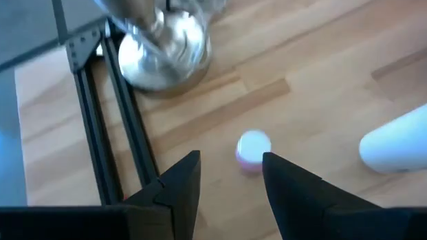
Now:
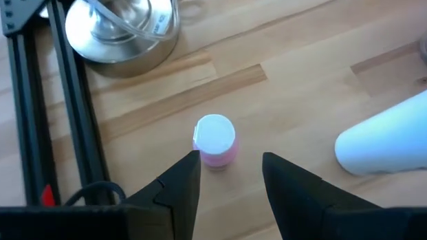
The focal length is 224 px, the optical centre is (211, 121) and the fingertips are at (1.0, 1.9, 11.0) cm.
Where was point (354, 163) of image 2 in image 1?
[379, 163]
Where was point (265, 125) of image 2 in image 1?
[294, 132]
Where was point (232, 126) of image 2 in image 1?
[265, 136]
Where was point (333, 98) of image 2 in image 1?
[355, 104]
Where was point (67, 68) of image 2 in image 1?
[122, 95]
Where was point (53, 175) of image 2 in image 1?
[119, 184]
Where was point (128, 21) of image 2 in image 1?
[169, 54]
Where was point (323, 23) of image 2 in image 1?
[341, 35]
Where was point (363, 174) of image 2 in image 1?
[389, 172]
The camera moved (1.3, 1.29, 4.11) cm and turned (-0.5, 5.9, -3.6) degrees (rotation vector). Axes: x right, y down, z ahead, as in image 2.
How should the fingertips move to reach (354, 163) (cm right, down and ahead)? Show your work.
Match in image 1: (379, 163)
Lens distortion: small, but the parallax is too slight for a reliable depth
Estimated depth: about 20.4 cm
Right of the camera: about 13.2 cm
Down from the camera: about 3.8 cm
Offset = (right, down, depth) - fingertips = (13.2, 3.8, 20.4) - (1.0, 1.9, 11.0) = (12.2, 1.9, 9.4) cm
Would closing now pinch that exact spot? no
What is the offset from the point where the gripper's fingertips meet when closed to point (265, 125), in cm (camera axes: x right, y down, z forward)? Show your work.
Match in image 1: (294, 132)
Lens distortion: small
Corrected for the turn = (294, 132) rotated by (0.5, -5.9, 3.6) degrees = (268, 134)
Shift in y = 134 - 125 = 9 px, too small to triangulate
Estimated depth: about 24.5 cm
Right of the camera = (x - centre x) * depth / focal length = (265 - 211) * 24.5 / 224 = 5.9 cm
Down from the camera = (y - centre y) * depth / focal length = (125 - 121) * 24.5 / 224 = 0.4 cm
Offset = (right, down, depth) - fingertips = (5.9, 0.4, 24.5) - (1.0, 1.9, 11.0) = (4.9, -1.5, 13.5) cm
Would closing now pinch that exact spot? no
